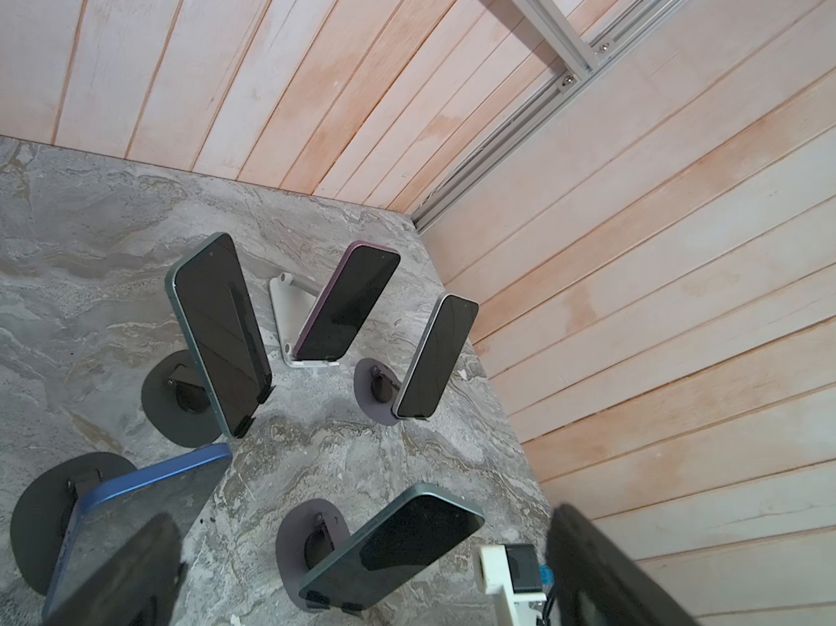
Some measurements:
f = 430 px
Prompt: Suppose a half-photo thumbnail must exclude the blue-edged phone at x=171, y=486. Which half, left or right, should it show?
(a) left
(b) right
Response: b

Prompt: If the photo were rotated 90 degrees clockwise, would the dark-edged phone at x=369, y=263 appear above or below the blue-edged phone at x=171, y=486?
(a) above
(b) below
Response: b

